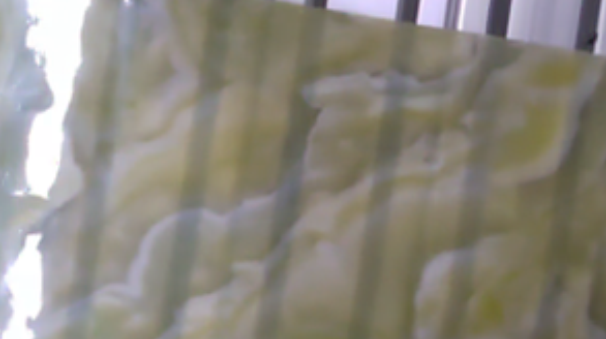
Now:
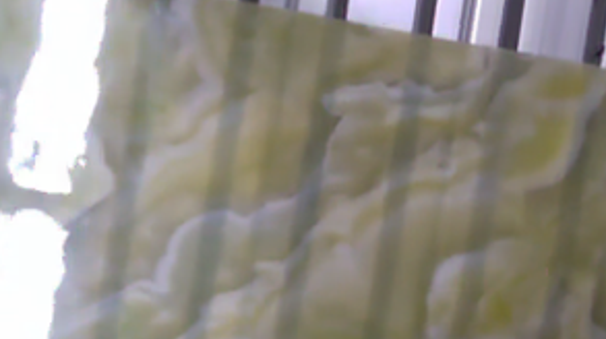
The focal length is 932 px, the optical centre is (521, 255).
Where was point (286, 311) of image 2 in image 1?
[266, 313]
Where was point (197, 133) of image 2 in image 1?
[171, 127]
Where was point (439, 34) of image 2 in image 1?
[424, 21]
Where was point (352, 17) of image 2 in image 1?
[332, 5]
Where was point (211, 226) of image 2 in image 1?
[186, 225]
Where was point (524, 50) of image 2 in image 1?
[513, 37]
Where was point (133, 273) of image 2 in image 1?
[103, 277]
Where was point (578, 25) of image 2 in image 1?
[569, 12]
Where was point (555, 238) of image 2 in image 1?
[548, 233]
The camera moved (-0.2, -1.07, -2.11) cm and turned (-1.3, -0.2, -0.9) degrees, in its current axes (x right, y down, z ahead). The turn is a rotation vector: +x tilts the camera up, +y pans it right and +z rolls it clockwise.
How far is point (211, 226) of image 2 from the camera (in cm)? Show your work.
In image 1: (186, 225)
Lens distortion: small
Corrected for the turn = (186, 225) rotated by (1.3, 0.2, 0.9) degrees = (190, 199)
Disparity in y = 199 - 226 = -27 px
Pixels from centre = 199 - 255 = -56 px
Depth = (focal length · move down - pixels from centre · move ahead) / disparity = (932 · (-1.07) - (-56) · (-2.11)) / (-27) = (-997.24 - 118.16) / (-27) = -1115.4 / (-27) = 41.3 cm
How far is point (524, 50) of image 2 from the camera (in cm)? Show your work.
In image 1: (513, 37)
Lens distortion: small
Corrected for the turn = (513, 37) rotated by (1.3, 0.2, 0.9) degrees = (520, 15)
Disparity in y = 15 - 50 = -35 px
Pixels from centre = 15 - 255 = -240 px
Depth = (focal length · move down - pixels from centre · move ahead) / disparity = (932 · (-1.07) - (-240) · (-2.11)) / (-35) = (-997.24 - 506.4) / (-35) = -1503.64 / (-35) = 43.0 cm
